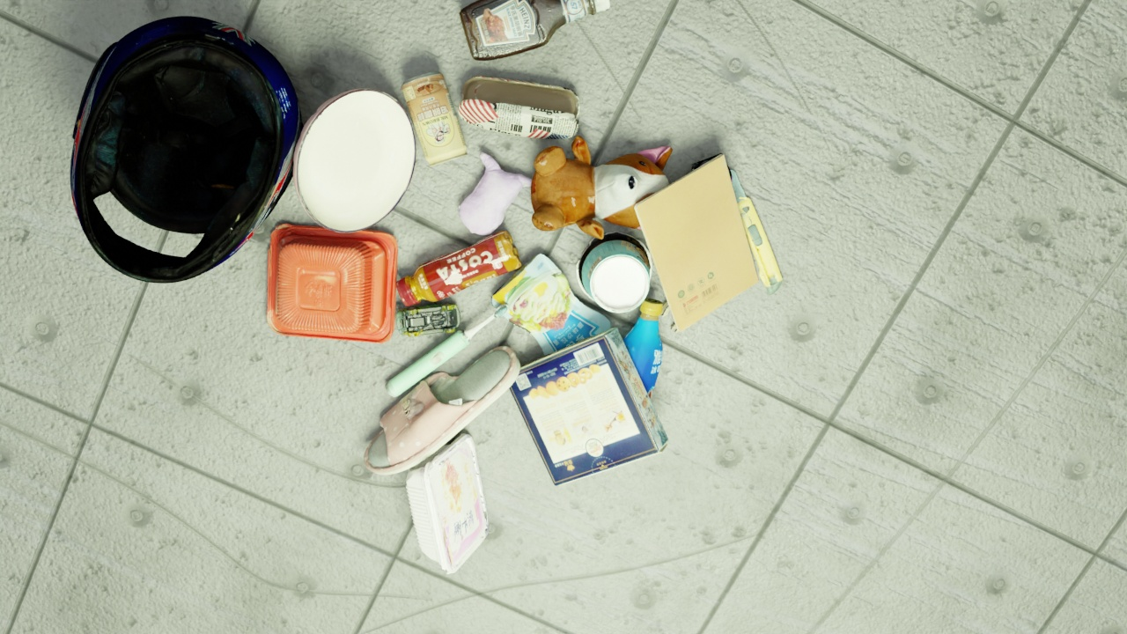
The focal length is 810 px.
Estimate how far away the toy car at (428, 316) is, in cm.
116.5
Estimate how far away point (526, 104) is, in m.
1.04
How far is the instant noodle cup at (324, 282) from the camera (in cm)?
113.3
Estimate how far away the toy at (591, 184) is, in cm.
109.1
